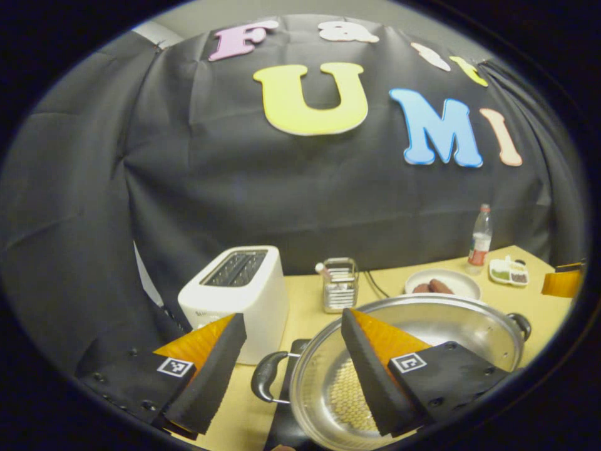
Query: Seen from the camera, which is farther off, the point at 288,337 or the white toaster @ 238,294? Tell me briefly.
Result: Looks like the point at 288,337.
Query: How far is the black induction cooktop @ 296,347 from where the picture was taken? Roughly is fine. Tell me briefly.
Result: Looks like 10 inches.
Query: Camera-to-point at 215,360 range? Roughly is fine. Tell me briefly.
Result: Estimated at 3 inches.
